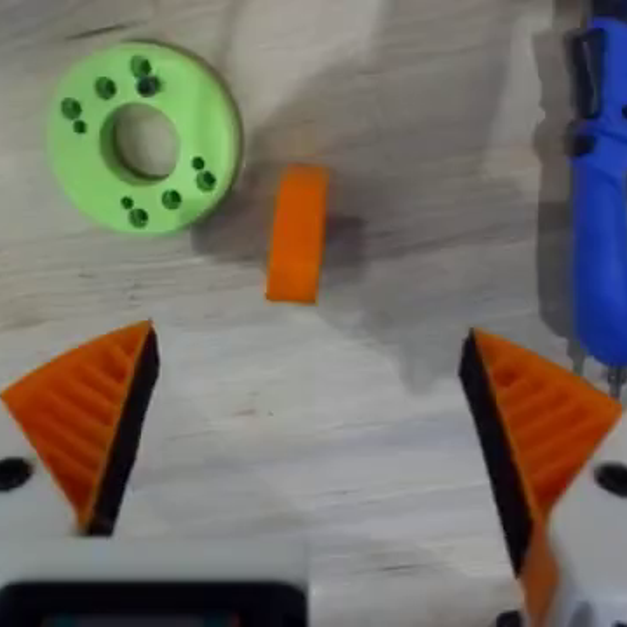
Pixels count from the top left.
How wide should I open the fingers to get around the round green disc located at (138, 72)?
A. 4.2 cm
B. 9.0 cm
B

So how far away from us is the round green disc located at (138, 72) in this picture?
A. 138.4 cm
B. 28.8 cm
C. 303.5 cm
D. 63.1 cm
B

